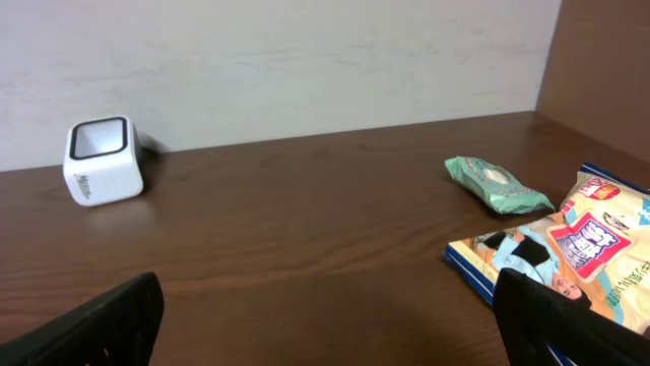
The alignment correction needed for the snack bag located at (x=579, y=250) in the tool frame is 22.9 cm right and 10.6 cm down.
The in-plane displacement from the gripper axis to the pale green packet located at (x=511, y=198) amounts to 21.0 cm right and 9.9 cm down.
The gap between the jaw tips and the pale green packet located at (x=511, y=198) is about 34.5 cm.
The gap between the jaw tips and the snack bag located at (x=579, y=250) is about 30.4 cm.
